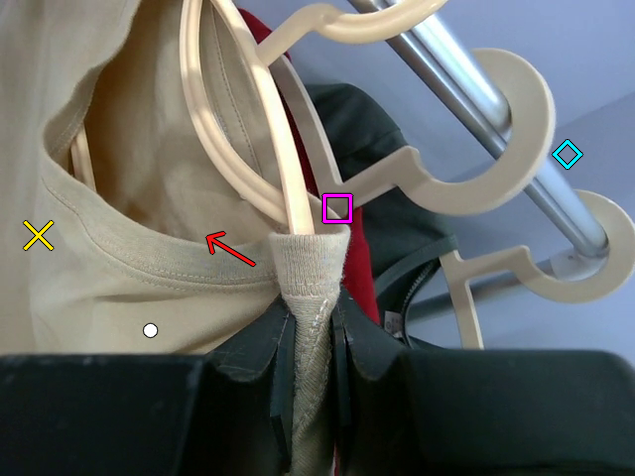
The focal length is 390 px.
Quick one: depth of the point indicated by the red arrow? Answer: 180 mm from the camera.
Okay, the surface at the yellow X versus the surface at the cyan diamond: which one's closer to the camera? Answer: Closer: the surface at the yellow X
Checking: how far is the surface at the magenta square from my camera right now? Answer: Roughly 234 mm from the viewpoint.
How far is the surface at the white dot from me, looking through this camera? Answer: Estimated at 165 mm.
